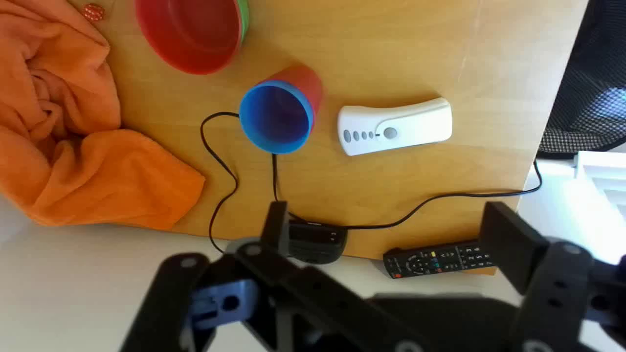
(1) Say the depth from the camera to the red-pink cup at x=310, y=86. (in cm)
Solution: About 39.0 centimeters.
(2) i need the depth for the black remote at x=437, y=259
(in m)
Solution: Around 0.514 meters.
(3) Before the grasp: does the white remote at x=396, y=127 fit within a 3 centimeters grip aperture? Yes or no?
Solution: no
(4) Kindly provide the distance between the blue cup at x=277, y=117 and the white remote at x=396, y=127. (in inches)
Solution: About 5.5 inches, straight-line.
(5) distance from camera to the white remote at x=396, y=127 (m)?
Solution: It's about 0.408 meters away.
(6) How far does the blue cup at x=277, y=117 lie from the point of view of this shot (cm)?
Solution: Around 42.7 centimeters.
